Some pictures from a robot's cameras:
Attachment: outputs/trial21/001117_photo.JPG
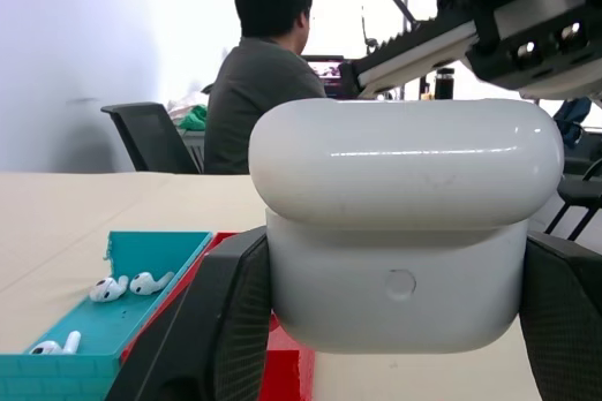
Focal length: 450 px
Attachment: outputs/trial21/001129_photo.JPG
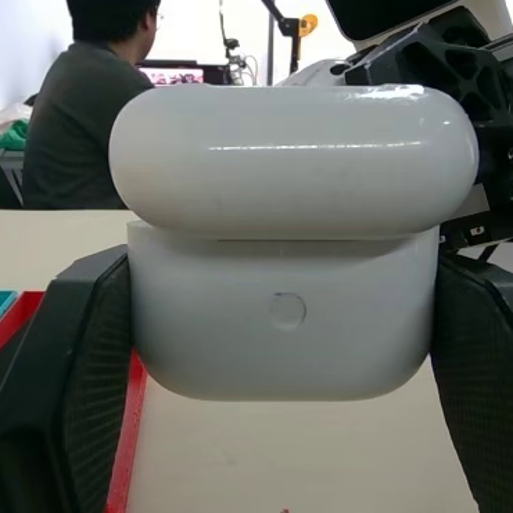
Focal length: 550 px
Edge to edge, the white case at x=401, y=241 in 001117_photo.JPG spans 0.050 m.
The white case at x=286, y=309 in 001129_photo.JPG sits 0.084 m from the camera.
